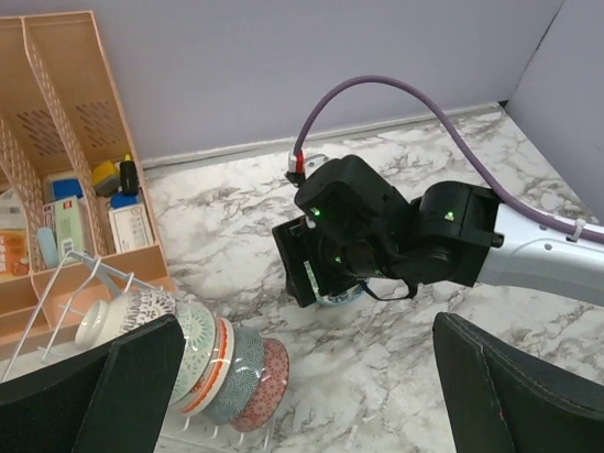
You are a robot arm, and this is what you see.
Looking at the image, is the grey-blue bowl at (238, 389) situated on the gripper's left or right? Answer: The grey-blue bowl at (238, 389)? left.
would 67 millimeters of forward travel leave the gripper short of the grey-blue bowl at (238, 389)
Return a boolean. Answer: True
